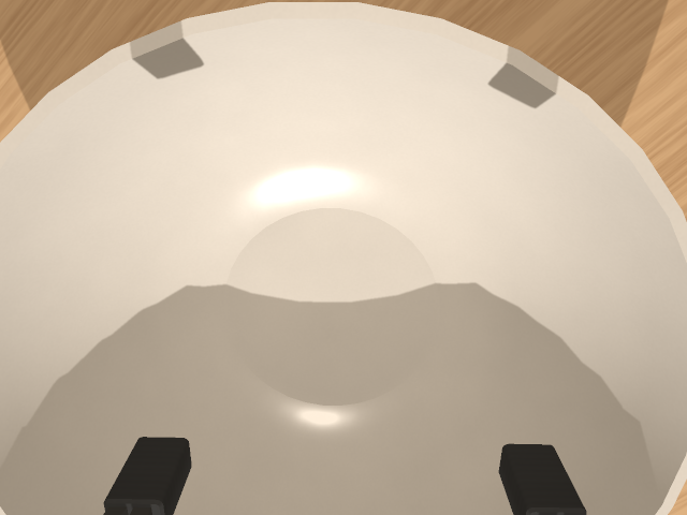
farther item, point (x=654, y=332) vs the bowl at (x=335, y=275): bowl at (x=335, y=275)
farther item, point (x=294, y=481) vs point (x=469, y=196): point (x=294, y=481)
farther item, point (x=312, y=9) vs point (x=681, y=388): point (x=681, y=388)
